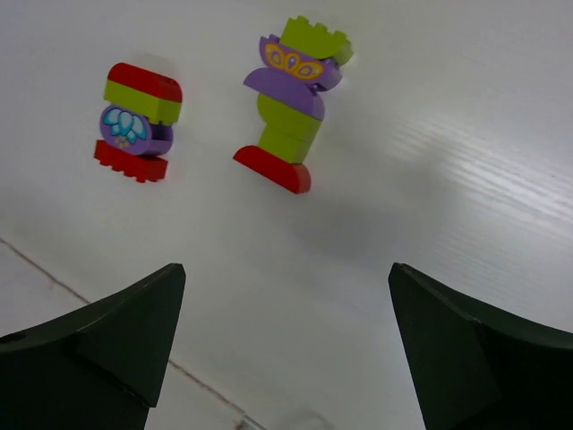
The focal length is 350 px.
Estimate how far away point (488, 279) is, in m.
0.263
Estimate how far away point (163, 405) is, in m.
0.393
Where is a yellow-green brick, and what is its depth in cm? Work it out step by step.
Location: (162, 111)
Endpoints: (105, 93), (178, 117)
Size in pixels = √((178 - 105)² + (117 - 93)²) = 77 px
Actual size ≈ 6.9 cm
Distance = focal length × actual size / size in pixels = 350 × 6.9 / 77 = 31.4 cm
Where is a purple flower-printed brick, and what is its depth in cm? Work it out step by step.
Location: (126, 129)
Endpoints: (100, 120), (169, 147)
Size in pixels = √((169 - 100)² + (147 - 120)²) = 74 px
Actual size ≈ 6.8 cm
Distance = focal length × actual size / size in pixels = 350 × 6.8 / 74 = 32.2 cm
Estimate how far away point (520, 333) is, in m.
0.073
